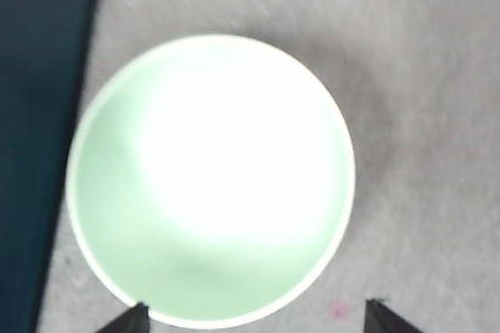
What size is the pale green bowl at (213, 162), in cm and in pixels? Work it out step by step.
Actual size ≈ 13.4 cm
Edges: (210, 36), (210, 327)
Size in the image = 327 − 36 = 291 px
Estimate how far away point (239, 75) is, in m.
0.268
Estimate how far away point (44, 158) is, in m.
0.309
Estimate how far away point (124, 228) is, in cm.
27.1
